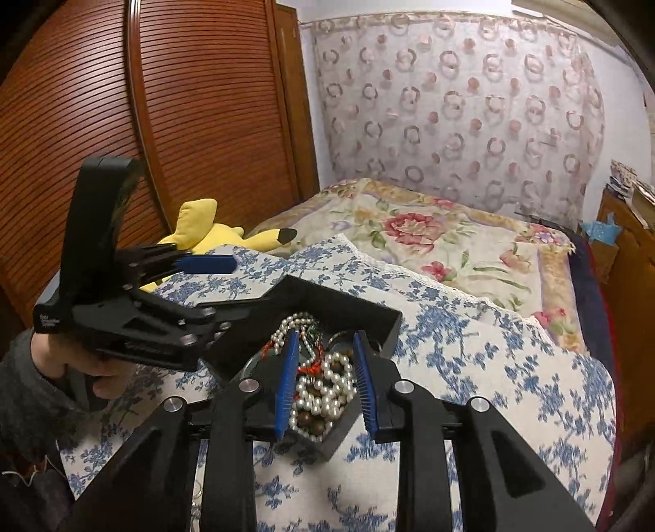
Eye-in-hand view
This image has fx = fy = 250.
Give the depth of pixel 323,195 relative to the camera. [metres] Leave out the unit. Answer: 1.27
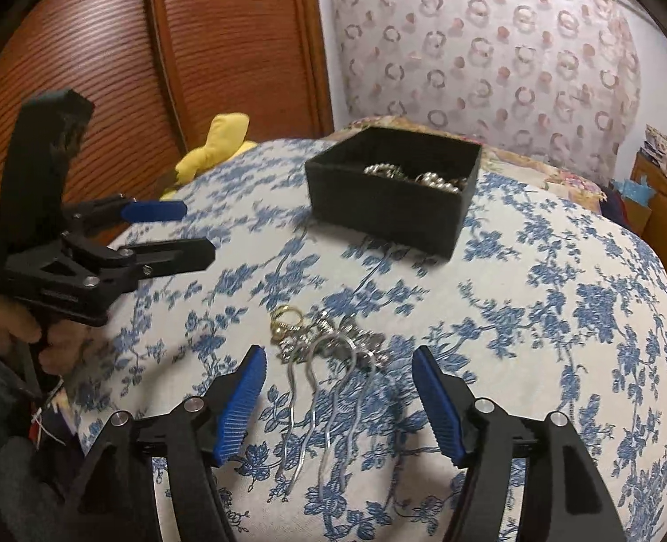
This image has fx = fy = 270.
Give the depth of pixel 493,344 relative to the camera. [metres] Leave out the unit. Answer: 0.14
